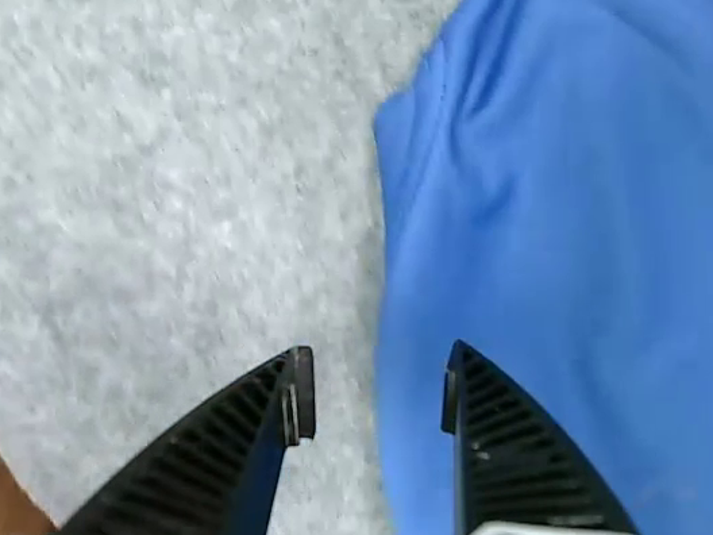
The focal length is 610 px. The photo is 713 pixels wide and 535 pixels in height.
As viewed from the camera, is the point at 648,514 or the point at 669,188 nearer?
the point at 669,188

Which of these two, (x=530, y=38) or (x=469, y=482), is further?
(x=530, y=38)

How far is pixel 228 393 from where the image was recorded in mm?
114

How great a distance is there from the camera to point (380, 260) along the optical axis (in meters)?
0.186

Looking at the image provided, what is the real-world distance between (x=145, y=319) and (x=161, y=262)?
21 mm

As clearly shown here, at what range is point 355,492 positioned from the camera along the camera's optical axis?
8.87 inches

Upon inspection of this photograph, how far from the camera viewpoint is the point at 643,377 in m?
0.207

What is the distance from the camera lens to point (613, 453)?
0.219 metres

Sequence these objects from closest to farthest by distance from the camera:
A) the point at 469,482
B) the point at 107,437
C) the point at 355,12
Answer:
the point at 469,482
the point at 355,12
the point at 107,437

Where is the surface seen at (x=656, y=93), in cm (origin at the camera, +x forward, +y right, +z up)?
(16.8, 8.0, 4.6)

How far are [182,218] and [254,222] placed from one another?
2.1 cm

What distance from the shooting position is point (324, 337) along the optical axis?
0.197m

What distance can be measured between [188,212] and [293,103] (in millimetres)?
45

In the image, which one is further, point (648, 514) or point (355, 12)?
point (648, 514)

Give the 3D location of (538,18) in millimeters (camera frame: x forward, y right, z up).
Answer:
(158, 46, 63)

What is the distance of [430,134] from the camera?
170 mm

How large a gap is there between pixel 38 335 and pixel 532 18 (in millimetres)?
173

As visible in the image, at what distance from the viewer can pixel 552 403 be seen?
0.208 meters

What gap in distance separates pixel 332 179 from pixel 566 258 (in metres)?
0.074

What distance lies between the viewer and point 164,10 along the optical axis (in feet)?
0.504

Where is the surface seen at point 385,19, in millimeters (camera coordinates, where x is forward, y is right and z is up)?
(156, 7, 63)

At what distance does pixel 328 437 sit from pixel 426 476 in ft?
0.122

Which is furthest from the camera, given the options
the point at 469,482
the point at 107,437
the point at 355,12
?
the point at 107,437
